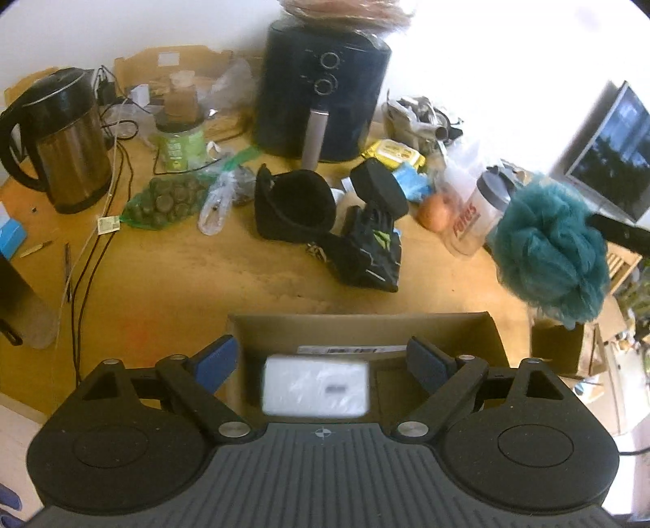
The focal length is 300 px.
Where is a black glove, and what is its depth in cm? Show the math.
Location: (366, 257)
Opposite edges: (346, 219), (395, 292)
Size in the image = √((395 − 346)² + (292 − 219)²) = 88 px
Real size ≈ 13.8 cm
Depth = focal length × real size / size in the image = 300 × 13.8 / 88 = 47.0 cm
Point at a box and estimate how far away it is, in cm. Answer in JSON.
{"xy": [263, 336], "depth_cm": 24.3}
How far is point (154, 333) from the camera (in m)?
0.353
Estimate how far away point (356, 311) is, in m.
0.438
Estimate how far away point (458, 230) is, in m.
0.518
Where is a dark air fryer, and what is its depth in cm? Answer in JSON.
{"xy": [323, 77], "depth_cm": 44.8}
